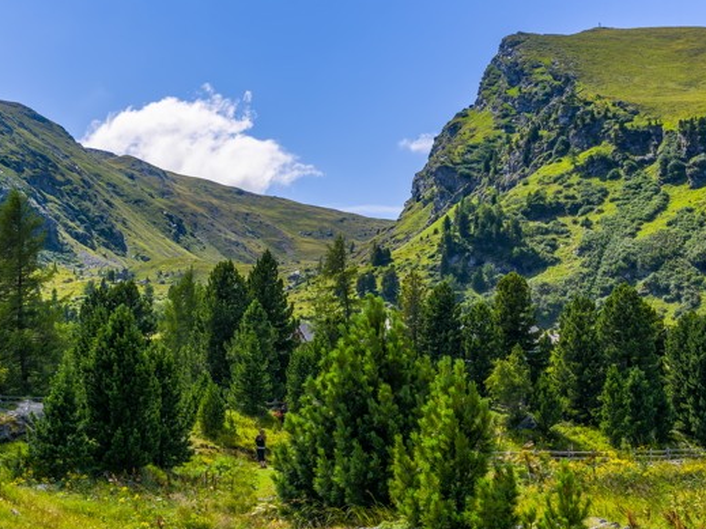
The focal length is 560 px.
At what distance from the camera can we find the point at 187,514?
15780 mm

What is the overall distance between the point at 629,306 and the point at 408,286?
73.4ft

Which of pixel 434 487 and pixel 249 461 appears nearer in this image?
pixel 434 487

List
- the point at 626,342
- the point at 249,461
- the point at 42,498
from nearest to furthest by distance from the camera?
the point at 42,498, the point at 249,461, the point at 626,342

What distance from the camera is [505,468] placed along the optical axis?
9.90 meters

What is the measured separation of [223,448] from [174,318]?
3021 cm

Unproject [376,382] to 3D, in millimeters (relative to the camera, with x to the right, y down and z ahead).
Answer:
(593, 3055, 14381)

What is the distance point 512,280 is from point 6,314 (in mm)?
45851

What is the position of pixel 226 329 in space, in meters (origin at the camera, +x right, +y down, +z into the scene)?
(-12.40, 6.44, 54.71)

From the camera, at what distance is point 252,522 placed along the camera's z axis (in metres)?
16.5

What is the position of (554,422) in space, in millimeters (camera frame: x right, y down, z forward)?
(16006, 12589, 44602)

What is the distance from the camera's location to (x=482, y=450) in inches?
414

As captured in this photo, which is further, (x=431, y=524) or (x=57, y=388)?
(x=57, y=388)

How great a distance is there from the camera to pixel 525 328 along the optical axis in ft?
192

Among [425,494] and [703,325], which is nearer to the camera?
[425,494]

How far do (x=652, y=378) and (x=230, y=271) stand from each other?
41.6 meters

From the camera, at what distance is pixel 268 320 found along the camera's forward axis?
54.8m

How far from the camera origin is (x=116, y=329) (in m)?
22.1

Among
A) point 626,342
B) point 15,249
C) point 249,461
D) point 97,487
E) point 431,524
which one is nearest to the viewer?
point 431,524

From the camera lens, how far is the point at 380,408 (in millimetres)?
13613

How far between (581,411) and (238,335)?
3138 cm

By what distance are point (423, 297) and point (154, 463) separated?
47607 mm

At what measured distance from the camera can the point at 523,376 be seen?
149 ft
